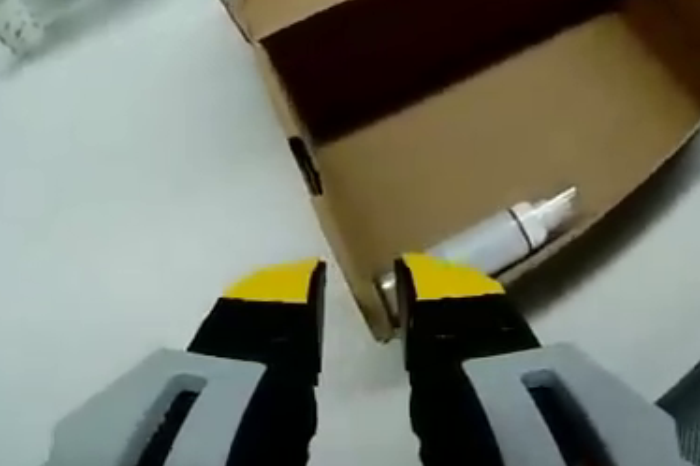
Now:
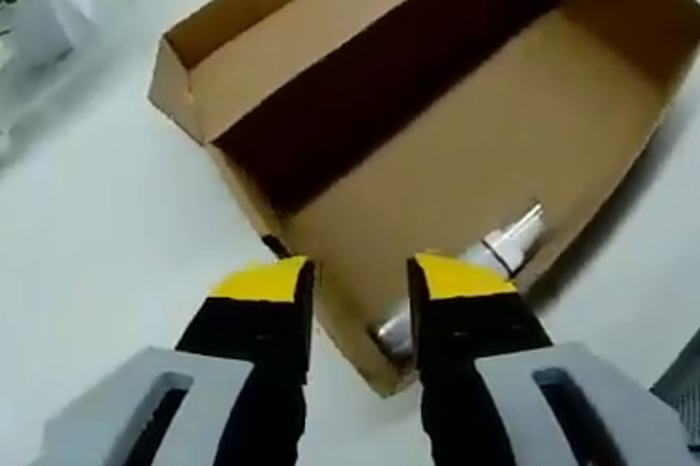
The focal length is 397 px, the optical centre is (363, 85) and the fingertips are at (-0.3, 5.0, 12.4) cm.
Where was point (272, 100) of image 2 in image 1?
[328, 14]
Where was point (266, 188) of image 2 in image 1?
[302, 110]
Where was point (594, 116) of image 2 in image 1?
[632, 121]
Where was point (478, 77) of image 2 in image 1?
[526, 59]
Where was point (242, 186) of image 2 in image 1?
[281, 95]
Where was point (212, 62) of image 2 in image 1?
out of view
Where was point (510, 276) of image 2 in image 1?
[529, 253]
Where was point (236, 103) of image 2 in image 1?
[289, 14]
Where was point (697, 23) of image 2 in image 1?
out of view
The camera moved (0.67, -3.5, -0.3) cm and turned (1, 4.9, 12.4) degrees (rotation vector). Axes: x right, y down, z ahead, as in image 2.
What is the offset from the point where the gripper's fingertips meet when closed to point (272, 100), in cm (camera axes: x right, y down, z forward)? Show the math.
In image 1: (328, 14)
Lens distortion: small
Without the rotation = (328, 14) rotated by (-1, -4.9, -12.4) degrees = (280, 33)
Disparity in y = 33 - 100 = -67 px
Pixels from centre = 33 - 85 = -52 px
Depth = (focal length · move down - pixels from centre · move ahead) / disparity = (397 · (-3.5) - (-52) · (-0.3)) / (-67) = (-1389.5 - 15.6) / (-67) = -1405.1 / (-67) = 21.0 cm
Right of the camera = (x - centre x) · depth / focal length = (272 - 363) · 21.0 / 397 = -4.8 cm
Down from the camera = (y - centre y) · depth / focal length = (100 - 85) · 21.0 / 397 = 0.8 cm
Offset = (right, down, depth) - fingertips = (-4.8, 0.8, 21.0) - (-0.3, 5.0, 12.4) = (-4.5, -4.2, 8.6) cm
Between the fingers? no
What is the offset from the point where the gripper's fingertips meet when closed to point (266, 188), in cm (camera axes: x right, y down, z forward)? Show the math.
In image 1: (302, 110)
Lens distortion: too large to triangulate
Depth by eye ≈ 25.0 cm
Right of the camera ≈ -6.4 cm
Down from the camera ≈ 6.7 cm
Offset = (right, down, depth) - fingertips = (-6.4, 6.7, 25.0) - (-0.3, 5.0, 12.4) = (-6.1, 1.7, 12.6) cm
Between the fingers? no
